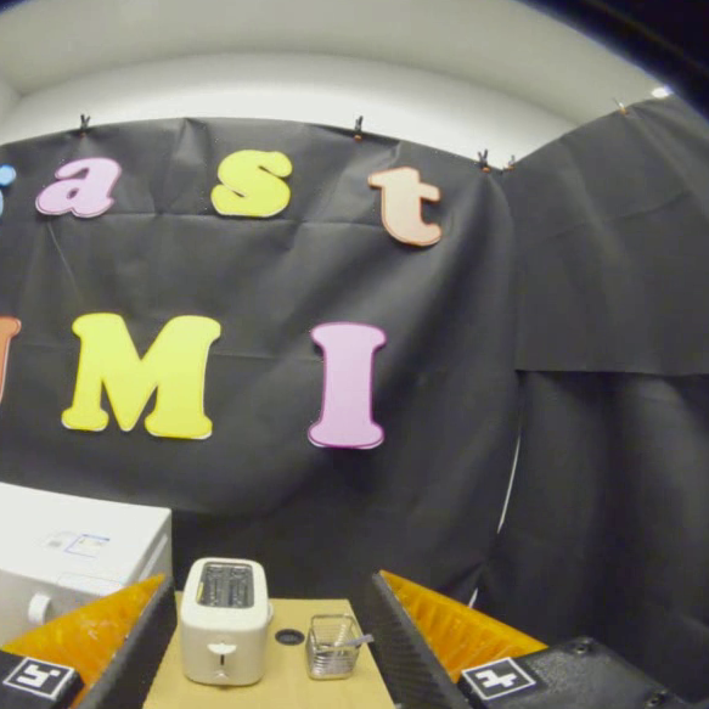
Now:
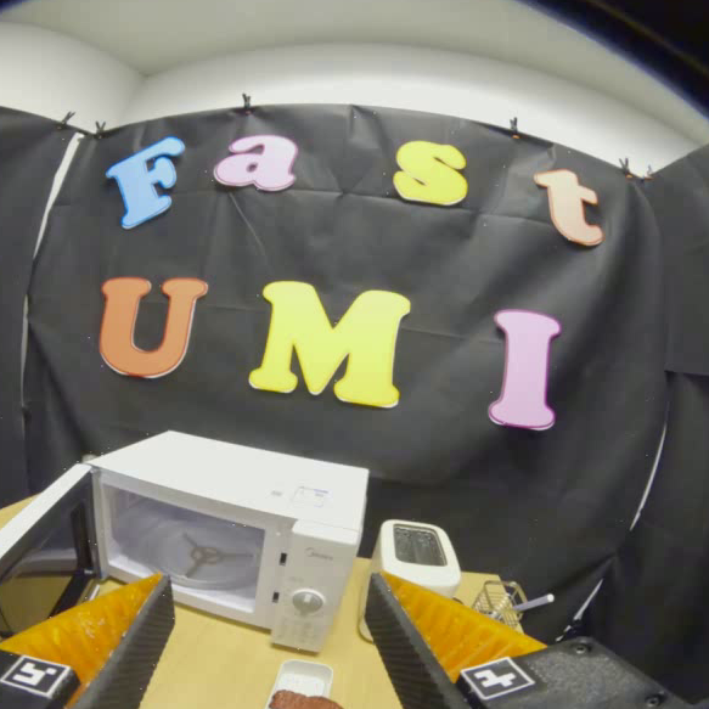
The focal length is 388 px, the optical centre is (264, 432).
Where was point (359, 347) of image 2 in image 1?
[168, 377]
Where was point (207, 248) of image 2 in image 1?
[22, 283]
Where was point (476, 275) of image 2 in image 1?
[292, 289]
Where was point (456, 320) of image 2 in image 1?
[270, 340]
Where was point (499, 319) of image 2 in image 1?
[316, 334]
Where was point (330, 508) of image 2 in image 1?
[103, 559]
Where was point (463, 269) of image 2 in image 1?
[279, 284]
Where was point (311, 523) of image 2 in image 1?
[81, 576]
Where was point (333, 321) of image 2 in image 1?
[141, 352]
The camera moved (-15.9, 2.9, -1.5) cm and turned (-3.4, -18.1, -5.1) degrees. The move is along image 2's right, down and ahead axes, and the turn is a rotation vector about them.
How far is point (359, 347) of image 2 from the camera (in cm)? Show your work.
Same point in image 1: (168, 377)
Lens distortion: too large to triangulate
Depth ≈ 89.2 cm
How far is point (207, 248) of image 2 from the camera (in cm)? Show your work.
Same point in image 1: (22, 283)
Lens distortion: too large to triangulate
Depth ≈ 92.9 cm
